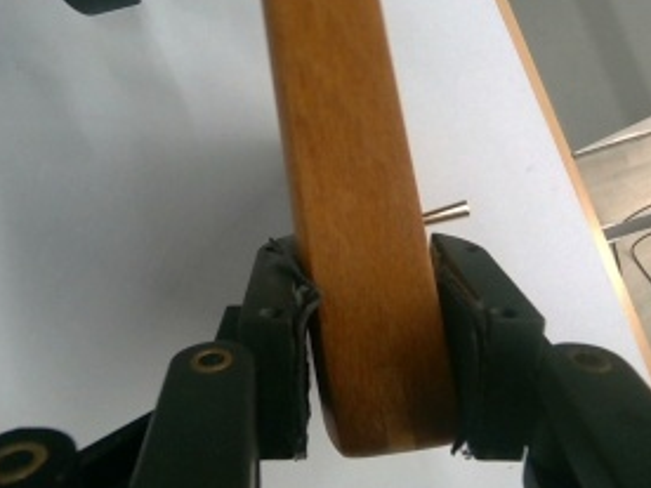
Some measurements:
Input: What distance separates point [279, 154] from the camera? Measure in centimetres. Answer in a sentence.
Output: The depth is 25.3 centimetres.
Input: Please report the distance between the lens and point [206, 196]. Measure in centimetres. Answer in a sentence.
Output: I'd say 22.4 centimetres.
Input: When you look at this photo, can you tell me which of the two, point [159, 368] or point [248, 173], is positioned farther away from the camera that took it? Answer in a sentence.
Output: That's point [248, 173].
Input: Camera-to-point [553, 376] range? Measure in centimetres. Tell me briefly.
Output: About 6.8 centimetres from the camera.
